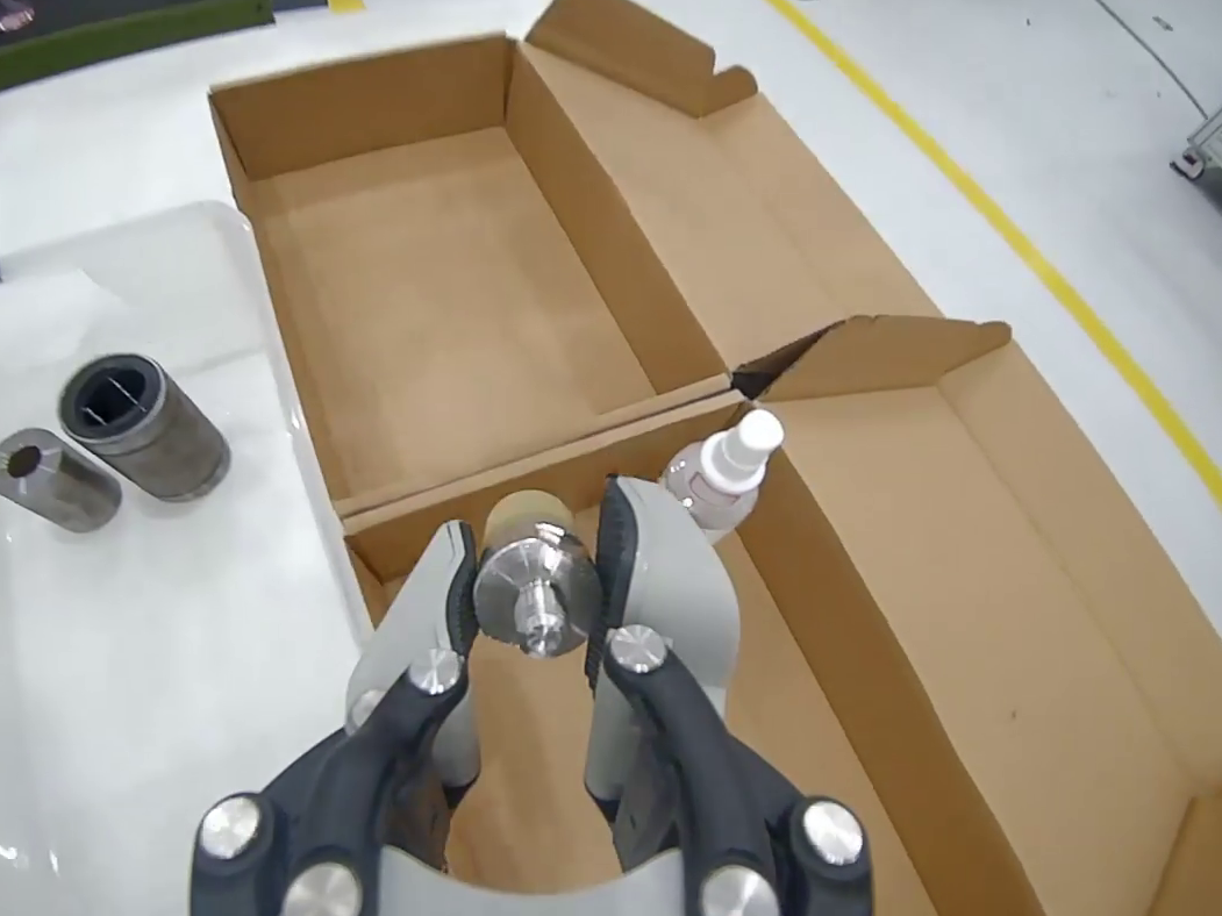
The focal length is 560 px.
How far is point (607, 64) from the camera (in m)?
0.422
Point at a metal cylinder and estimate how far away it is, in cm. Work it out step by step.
Location: (97, 405)
Endpoints: (116, 470), (177, 386)
Apparent span = sqrt((177 - 116)^2 + (470 - 386)^2) = 104 px
True span ≈ 5.1 cm
Depth = focal length * true span / apparent span = 560 * 5.1 / 104 = 27.5 cm
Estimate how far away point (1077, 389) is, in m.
1.282
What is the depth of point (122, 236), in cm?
25.6
